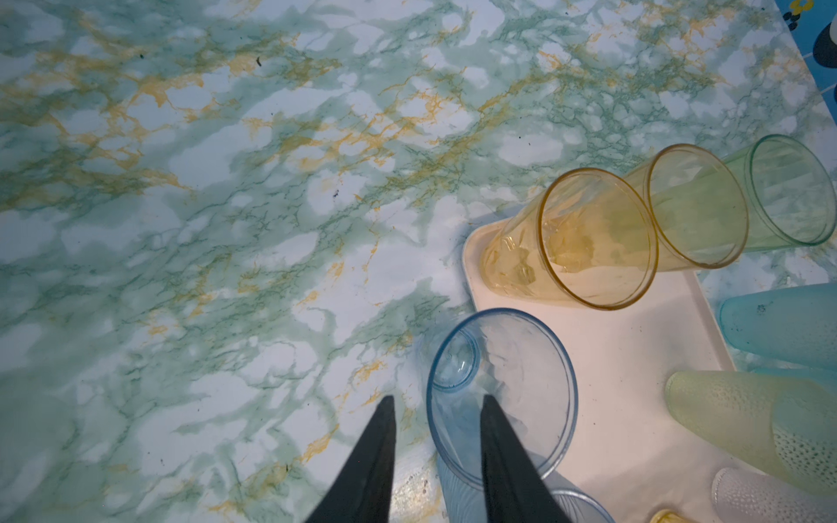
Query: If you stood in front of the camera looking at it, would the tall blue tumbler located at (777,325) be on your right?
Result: No.
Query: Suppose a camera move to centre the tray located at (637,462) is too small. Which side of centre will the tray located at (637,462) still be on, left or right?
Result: Right.
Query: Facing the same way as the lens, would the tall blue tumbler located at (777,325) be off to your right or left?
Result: Right.
